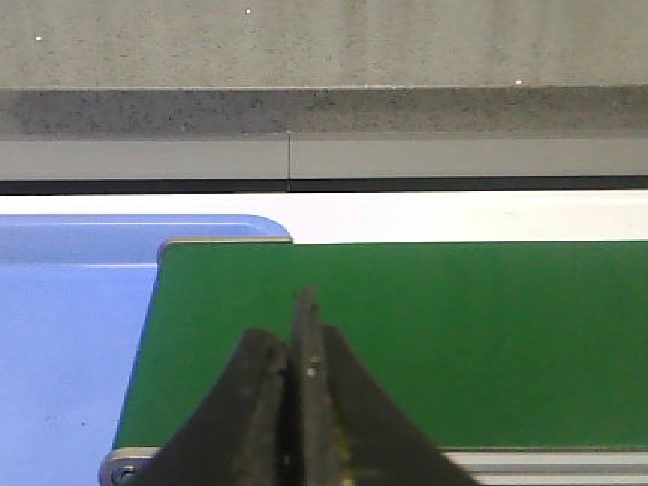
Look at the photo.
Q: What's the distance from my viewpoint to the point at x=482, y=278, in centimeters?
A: About 41.1 centimeters
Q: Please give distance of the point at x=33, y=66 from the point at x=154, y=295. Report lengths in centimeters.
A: About 29.3 centimeters
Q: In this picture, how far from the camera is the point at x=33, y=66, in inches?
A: About 23.0 inches
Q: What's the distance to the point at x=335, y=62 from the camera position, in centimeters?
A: About 60.3 centimeters
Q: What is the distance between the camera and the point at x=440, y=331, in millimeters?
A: About 377 millimeters
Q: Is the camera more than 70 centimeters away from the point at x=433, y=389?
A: No
